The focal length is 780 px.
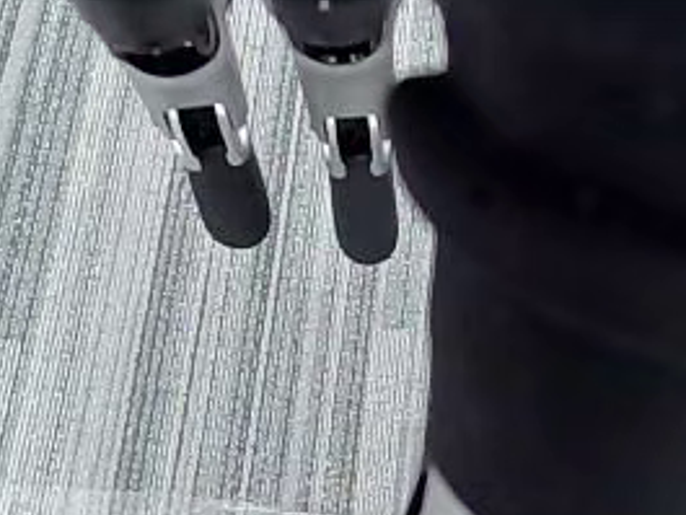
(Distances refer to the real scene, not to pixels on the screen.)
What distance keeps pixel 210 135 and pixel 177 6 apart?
0.234 feet

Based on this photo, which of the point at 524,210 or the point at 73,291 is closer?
the point at 524,210

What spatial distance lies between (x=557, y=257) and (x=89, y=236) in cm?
65.3

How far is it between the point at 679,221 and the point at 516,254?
10 millimetres

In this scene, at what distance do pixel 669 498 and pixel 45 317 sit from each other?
637mm

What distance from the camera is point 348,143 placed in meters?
0.174

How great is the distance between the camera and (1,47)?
732 millimetres

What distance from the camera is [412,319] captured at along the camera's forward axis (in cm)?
64.5

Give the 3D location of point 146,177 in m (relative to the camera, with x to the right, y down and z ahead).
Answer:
(-0.155, -0.061, 0.689)

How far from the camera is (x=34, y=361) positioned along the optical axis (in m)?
0.626

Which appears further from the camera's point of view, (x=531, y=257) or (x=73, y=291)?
(x=73, y=291)

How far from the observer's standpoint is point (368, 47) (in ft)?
0.473

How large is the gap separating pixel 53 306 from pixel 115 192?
0.345ft

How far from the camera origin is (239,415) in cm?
60.9

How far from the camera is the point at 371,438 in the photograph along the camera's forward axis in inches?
23.78

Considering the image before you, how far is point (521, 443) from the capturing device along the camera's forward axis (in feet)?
0.181

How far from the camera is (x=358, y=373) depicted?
2.048ft

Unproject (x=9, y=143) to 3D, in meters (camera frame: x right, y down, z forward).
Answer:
(-0.260, -0.084, 0.697)

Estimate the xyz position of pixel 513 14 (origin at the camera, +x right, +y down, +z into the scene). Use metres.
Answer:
(0.010, -0.014, 0.048)
